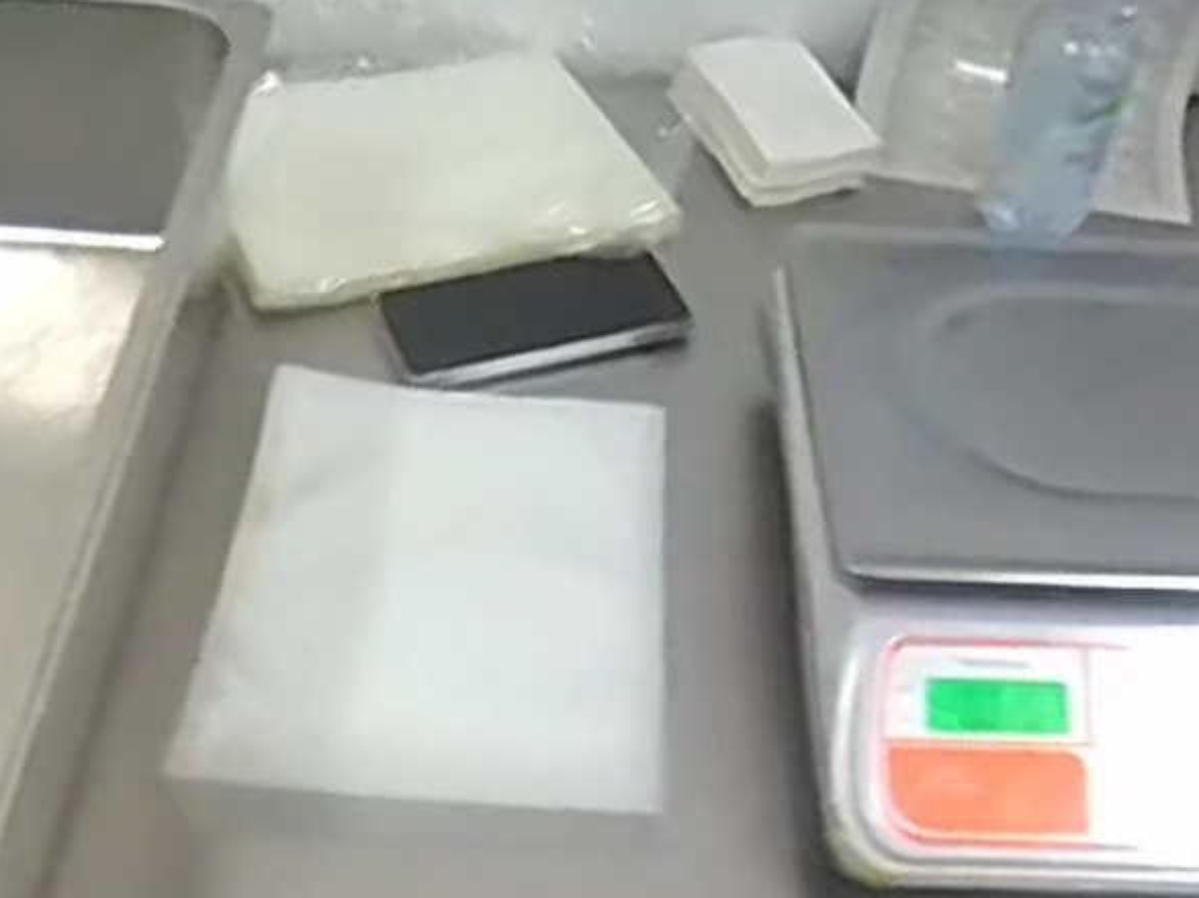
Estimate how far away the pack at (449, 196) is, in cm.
94.5
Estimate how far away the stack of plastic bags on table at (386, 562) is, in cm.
72.1
